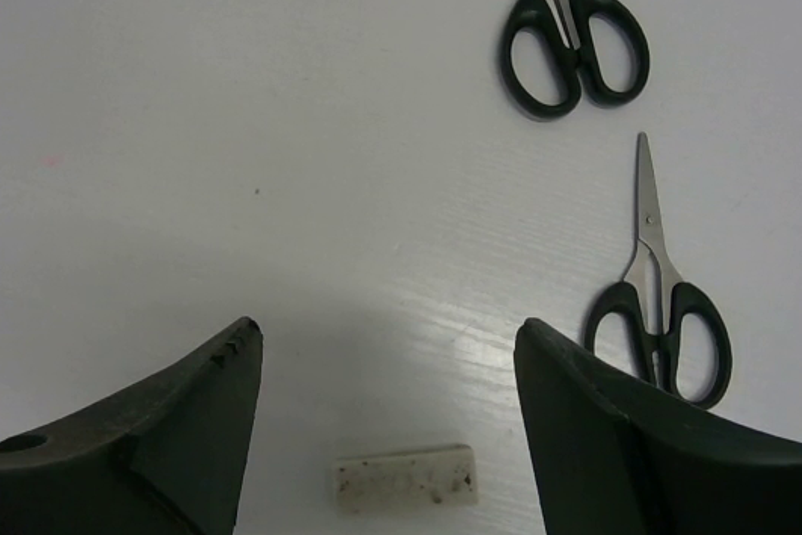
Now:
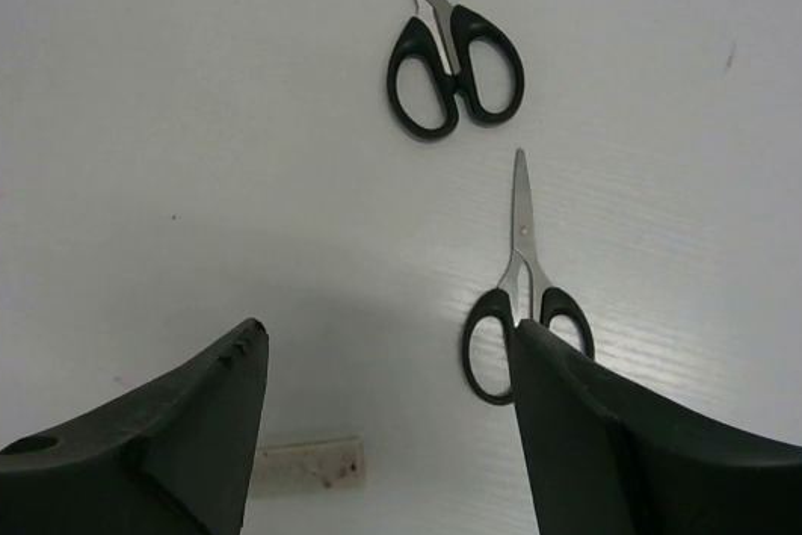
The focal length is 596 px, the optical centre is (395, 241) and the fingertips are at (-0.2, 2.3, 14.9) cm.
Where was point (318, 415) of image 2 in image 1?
[422, 420]
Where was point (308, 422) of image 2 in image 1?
[411, 427]
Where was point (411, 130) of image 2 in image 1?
[526, 107]
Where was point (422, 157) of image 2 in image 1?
[538, 137]
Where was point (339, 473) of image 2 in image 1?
[451, 487]
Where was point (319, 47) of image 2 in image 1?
[425, 14]
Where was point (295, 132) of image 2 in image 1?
[398, 103]
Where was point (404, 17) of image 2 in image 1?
out of view
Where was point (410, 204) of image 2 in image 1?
[525, 187]
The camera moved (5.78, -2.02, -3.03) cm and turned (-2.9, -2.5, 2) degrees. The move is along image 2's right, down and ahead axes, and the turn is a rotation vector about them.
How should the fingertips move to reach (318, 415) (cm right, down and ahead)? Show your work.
Same point in image 1: (422, 420)
Lens distortion: small
Without the rotation = (422, 420) rotated by (2.9, 2.5, -2) degrees = (453, 387)
Parallax in x = 453 - 318 = 135 px
Pixels from centre = 453 - 395 = 58 px
Depth = (focal length * move right - pixels from centre * move ahead) / parallax = (596 * 5.78 - 58 * (-3.03)) / 135 = (3444.88 - (-175.74)) / 135 = 3620.62 / 135 = 26.8 cm
Right of the camera = (x - centre x) * depth / focal length = (318 - 395) * 26.8 / 596 = -3.5 cm
Down from the camera = (y - centre y) * depth / focal length = (415 - 241) * 26.8 / 596 = 7.8 cm
Offset = (right, down, depth) - fingertips = (-3.5, 7.8, 26.8) - (-0.2, 2.3, 14.9) = (-3.3, 5.5, 11.9) cm
Between the fingers? no
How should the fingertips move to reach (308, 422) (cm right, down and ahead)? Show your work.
Same point in image 1: (411, 427)
Lens distortion: small
Without the rotation = (411, 427) rotated by (2.9, 2.5, -2) degrees = (443, 394)
Parallax in x = 443 - 308 = 135 px
Pixels from centre = 443 - 395 = 48 px
Depth = (focal length * move right - pixels from centre * move ahead) / parallax = (596 * 5.78 - 48 * (-3.03)) / 135 = (3444.88 - (-145.44)) / 135 = 3590.32 / 135 = 26.6 cm
Right of the camera = (x - centre x) * depth / focal length = (308 - 395) * 26.6 / 596 = -3.9 cm
Down from the camera = (y - centre y) * depth / focal length = (422 - 241) * 26.6 / 596 = 8.1 cm
Offset = (right, down, depth) - fingertips = (-3.9, 8.1, 26.6) - (-0.2, 2.3, 14.9) = (-3.7, 5.8, 11.7) cm
Between the fingers? no
